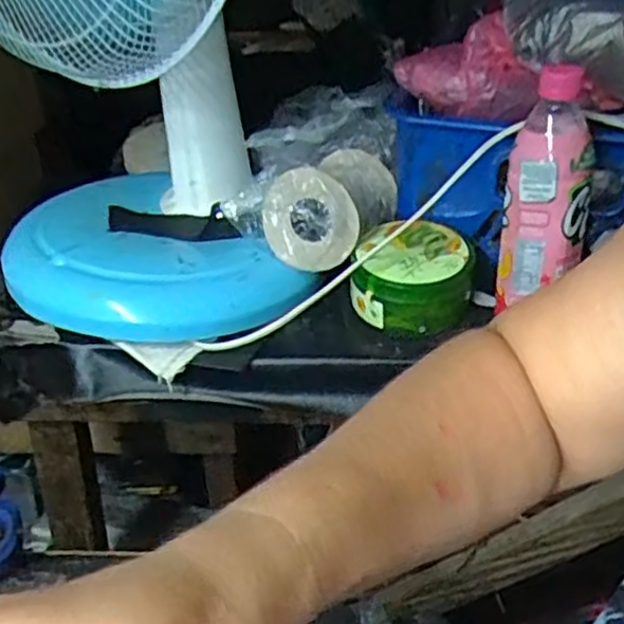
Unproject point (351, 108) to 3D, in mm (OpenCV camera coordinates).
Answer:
(38, -194, 690)

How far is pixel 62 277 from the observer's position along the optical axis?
0.596 m

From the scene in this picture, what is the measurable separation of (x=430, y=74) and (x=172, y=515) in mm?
590

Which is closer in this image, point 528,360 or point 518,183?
point 528,360

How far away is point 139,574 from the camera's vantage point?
17.8 centimetres

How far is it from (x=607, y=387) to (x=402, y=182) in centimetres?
39.3

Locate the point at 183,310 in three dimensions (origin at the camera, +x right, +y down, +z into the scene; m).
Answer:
(-0.103, -0.001, 0.584)

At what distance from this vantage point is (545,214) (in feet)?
1.731

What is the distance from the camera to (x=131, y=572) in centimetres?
17.8

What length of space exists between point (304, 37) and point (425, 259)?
0.836m

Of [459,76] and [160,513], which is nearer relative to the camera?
[459,76]

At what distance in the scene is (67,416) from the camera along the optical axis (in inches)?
25.55

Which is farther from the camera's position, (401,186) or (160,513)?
(160,513)

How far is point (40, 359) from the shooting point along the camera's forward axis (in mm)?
613

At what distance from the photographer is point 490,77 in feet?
1.977

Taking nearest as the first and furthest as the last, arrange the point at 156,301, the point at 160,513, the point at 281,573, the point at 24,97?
the point at 281,573 < the point at 156,301 < the point at 24,97 < the point at 160,513

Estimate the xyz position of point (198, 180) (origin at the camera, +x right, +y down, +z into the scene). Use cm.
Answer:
(-10.7, -12.4, 69.0)

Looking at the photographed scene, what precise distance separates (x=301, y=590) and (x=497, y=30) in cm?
52.7

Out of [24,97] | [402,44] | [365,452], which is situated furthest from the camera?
[402,44]

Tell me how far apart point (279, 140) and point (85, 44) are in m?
0.218

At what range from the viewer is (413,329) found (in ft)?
1.959

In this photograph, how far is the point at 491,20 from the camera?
1.972ft

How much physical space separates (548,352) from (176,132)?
0.431 meters
